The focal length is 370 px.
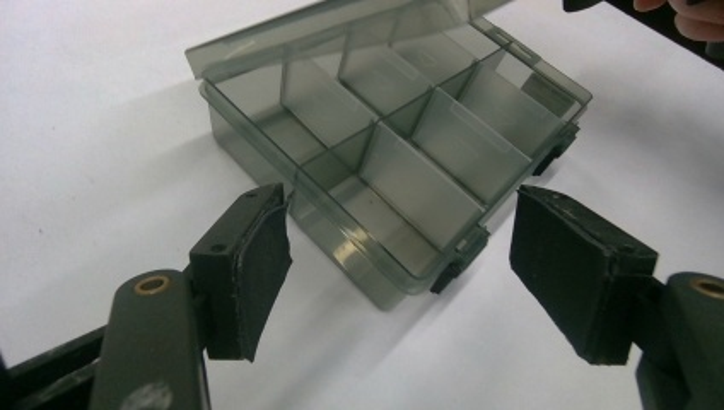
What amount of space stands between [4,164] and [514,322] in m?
0.243

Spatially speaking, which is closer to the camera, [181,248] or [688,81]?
[181,248]

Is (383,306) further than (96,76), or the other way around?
(96,76)

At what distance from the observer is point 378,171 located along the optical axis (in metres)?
0.191

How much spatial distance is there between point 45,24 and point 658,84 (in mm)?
493

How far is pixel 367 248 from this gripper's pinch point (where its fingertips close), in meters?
0.031

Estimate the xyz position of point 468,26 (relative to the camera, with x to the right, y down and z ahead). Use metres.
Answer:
(0.076, -0.128, 0.264)

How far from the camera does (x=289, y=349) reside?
0.149m

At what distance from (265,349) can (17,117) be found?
0.162m

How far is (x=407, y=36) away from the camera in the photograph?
249 mm

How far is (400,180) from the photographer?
7.23 inches

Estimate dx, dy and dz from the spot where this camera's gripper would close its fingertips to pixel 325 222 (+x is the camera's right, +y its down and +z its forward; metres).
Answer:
(-0.025, 0.005, 0.045)

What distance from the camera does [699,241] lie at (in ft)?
0.810

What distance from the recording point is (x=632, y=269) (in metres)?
0.068

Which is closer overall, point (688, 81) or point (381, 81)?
point (381, 81)

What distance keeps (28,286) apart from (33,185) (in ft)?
0.155

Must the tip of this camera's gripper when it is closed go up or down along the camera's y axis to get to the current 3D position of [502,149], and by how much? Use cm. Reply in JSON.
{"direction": "up", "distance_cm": 3.1}

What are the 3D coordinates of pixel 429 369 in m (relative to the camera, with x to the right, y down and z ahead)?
(0.029, 0.070, 0.158)

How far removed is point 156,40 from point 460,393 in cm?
25.7

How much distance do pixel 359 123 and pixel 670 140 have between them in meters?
0.289

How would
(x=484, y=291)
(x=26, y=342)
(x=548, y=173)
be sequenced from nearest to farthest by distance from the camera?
(x=26, y=342), (x=484, y=291), (x=548, y=173)

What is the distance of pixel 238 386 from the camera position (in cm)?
13.7

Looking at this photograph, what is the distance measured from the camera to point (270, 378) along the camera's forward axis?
0.464 feet

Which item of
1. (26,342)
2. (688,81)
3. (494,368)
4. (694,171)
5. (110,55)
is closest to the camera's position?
(26,342)

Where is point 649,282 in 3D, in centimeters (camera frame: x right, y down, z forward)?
(5.4, 1.4, 6.8)

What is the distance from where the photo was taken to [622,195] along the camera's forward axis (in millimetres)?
254

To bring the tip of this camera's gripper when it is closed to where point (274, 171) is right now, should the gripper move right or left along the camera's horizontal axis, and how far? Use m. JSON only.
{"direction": "left", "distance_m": 0.049}
